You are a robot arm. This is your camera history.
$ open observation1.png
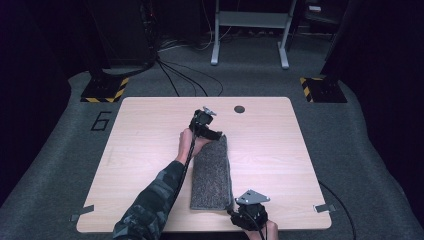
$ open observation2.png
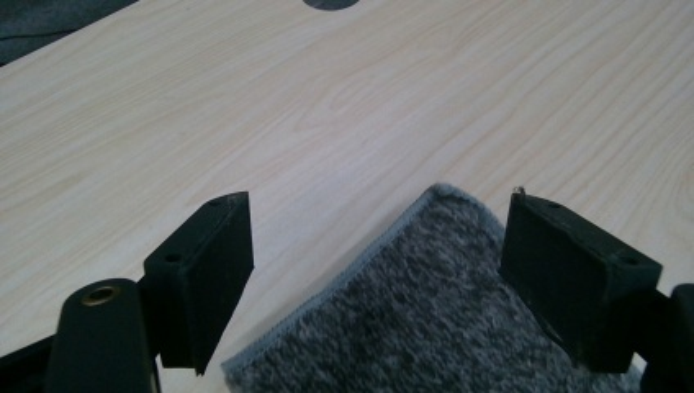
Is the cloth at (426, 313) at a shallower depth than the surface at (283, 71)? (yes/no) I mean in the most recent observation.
Yes
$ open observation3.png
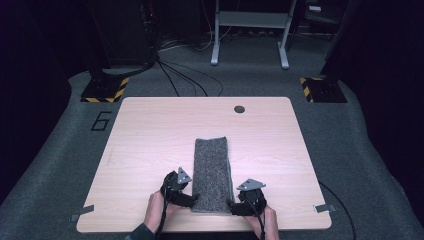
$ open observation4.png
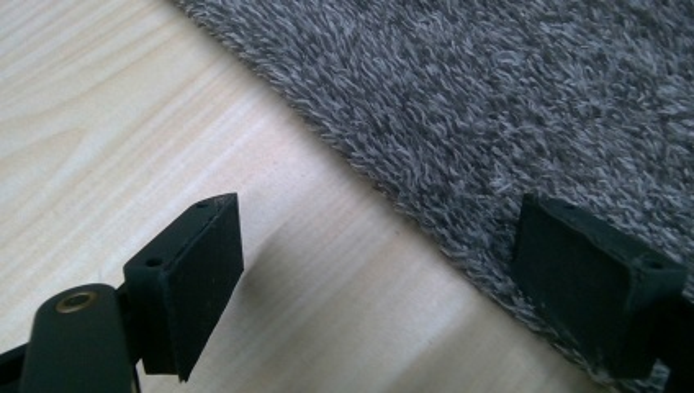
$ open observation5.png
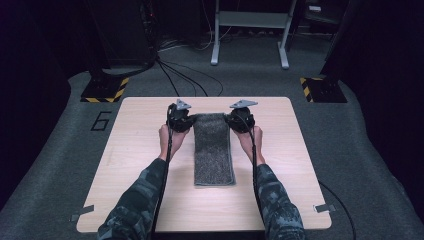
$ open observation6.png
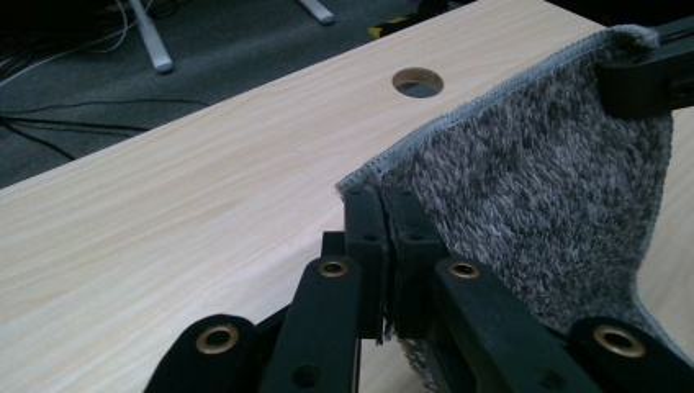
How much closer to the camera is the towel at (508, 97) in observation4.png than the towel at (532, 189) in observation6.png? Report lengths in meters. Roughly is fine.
0.03 m
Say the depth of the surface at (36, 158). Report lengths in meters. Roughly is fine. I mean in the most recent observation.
Approx. 1.19 m
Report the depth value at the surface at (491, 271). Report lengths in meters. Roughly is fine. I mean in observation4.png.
Approx. 0.09 m
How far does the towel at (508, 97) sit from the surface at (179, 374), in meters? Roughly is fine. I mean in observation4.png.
Approx. 0.11 m
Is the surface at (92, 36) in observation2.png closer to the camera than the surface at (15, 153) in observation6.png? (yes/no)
Yes
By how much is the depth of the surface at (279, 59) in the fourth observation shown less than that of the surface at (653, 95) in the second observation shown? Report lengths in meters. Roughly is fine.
0.11 m
